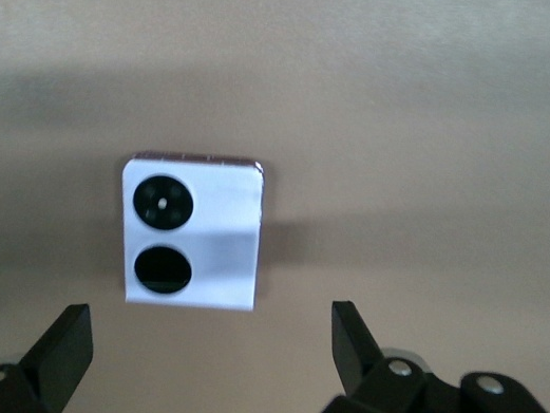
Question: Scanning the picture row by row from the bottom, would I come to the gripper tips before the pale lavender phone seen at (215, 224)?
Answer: Yes.

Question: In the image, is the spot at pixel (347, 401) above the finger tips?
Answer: No.

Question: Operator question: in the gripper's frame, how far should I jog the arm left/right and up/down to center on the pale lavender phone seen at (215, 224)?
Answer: 0.1 cm left, 2.1 cm up.

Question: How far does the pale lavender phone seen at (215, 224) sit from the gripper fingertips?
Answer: Roughly 5.7 cm.

